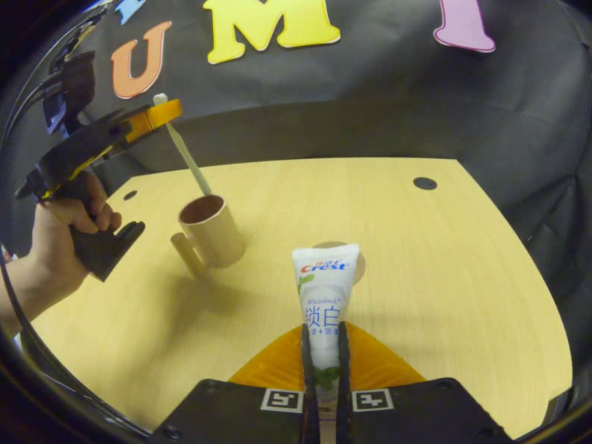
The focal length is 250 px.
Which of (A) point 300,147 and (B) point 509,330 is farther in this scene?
(A) point 300,147

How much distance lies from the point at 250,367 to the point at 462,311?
260 millimetres

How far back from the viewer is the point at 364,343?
111mm

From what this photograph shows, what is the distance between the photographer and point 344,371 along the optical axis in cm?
8.5

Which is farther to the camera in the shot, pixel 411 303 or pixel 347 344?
pixel 411 303

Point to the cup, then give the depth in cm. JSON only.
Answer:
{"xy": [214, 229], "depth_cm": 29.7}

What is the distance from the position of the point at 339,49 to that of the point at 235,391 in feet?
2.058

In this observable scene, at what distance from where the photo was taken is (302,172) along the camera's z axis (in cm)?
54.2

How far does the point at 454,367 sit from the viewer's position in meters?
0.168

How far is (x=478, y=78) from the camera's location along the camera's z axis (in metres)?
0.338

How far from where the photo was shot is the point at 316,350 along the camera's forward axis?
11.3cm

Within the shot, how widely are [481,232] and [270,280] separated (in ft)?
1.145

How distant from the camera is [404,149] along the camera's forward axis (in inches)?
21.30

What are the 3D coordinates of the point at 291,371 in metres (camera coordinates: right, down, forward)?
(-0.005, 0.076, 0.089)

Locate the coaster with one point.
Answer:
(359, 265)

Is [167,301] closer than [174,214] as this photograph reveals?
Yes

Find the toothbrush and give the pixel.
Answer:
[189,159]

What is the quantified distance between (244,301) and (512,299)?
360 mm

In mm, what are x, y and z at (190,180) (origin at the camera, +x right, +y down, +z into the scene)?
(-288, -126, 604)

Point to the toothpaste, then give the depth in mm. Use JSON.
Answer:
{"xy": [324, 289], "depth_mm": 150}

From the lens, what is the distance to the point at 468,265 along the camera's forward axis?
273 mm
